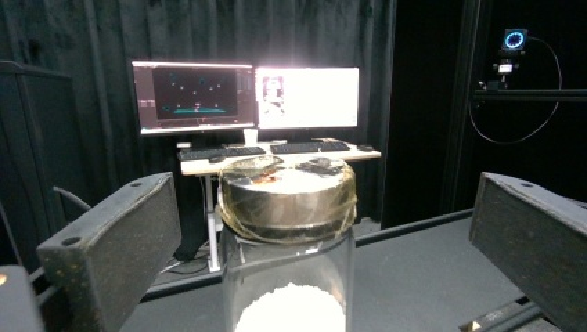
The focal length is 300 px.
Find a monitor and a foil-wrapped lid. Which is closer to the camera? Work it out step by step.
Monitor: pixel (194, 96), depth ≈ 170.4 cm
Foil-wrapped lid: pixel (288, 197), depth ≈ 9.7 cm
Compare the depths: 9.7 < 170.4
Answer: foil-wrapped lid
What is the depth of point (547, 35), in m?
1.10
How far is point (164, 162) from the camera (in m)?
1.87
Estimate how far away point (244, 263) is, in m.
0.11
